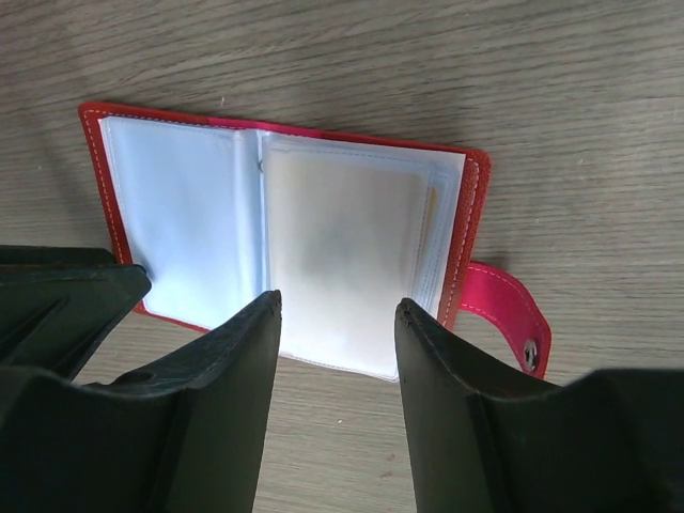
Query: Which one's further back, point (x=33, y=48) or point (x=310, y=447)?
Result: point (x=310, y=447)
Query: Is point (x=649, y=171) nearer the camera than point (x=275, y=446) is?
Result: yes
Query: How far does the camera sit from point (x=92, y=160), in millimetres? A rough figure will do.
Result: 178 mm
Query: please estimate depth for point (x=469, y=316)
Measure in millimetres. A rough figure will do.
Result: 166 mm
Query: distance camera point (x=276, y=268)
Measure in millimetres. A rough figure will do.
Result: 168 mm
